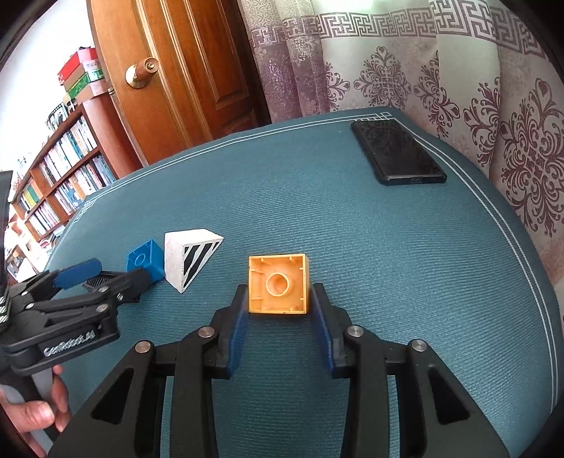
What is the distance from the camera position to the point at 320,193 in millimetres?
195

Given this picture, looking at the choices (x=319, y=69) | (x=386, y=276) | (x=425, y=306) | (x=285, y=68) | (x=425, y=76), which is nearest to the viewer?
(x=425, y=306)

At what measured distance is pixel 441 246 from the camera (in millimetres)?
126

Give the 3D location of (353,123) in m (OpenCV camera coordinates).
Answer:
(0.112, -0.167, 0.280)

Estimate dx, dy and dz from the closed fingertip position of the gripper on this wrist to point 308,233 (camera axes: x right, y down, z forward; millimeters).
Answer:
(22, -38, 37)

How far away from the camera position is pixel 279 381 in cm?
9.7

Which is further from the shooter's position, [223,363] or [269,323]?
[269,323]

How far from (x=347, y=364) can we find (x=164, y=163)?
0.435m

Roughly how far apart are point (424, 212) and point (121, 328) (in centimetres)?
27.7

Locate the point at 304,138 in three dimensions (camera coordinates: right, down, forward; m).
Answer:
(0.037, -0.138, 0.287)

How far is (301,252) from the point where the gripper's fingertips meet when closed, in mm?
39

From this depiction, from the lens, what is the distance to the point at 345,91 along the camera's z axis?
1.011ft

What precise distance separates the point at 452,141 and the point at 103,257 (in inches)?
18.84

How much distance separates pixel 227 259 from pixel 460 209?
0.209 metres

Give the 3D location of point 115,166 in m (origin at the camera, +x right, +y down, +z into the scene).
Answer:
(-0.827, -0.346, 0.828)

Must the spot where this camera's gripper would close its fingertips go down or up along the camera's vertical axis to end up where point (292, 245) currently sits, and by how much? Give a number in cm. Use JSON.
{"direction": "up", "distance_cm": 2.8}

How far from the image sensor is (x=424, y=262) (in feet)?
0.403

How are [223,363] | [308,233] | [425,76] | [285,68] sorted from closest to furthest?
[223,363] → [308,233] → [425,76] → [285,68]

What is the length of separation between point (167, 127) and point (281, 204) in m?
0.460

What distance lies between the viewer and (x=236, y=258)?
0.165 meters

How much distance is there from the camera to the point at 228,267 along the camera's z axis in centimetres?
16.1

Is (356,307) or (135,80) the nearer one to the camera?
(356,307)

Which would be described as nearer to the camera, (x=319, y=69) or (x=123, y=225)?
(x=123, y=225)

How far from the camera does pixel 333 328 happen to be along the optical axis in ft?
0.259

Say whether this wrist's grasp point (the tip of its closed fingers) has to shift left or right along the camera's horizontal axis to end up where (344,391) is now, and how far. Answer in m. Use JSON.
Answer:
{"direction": "right", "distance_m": 0.033}

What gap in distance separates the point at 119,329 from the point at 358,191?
25.0 cm

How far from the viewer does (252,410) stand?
3.47 inches
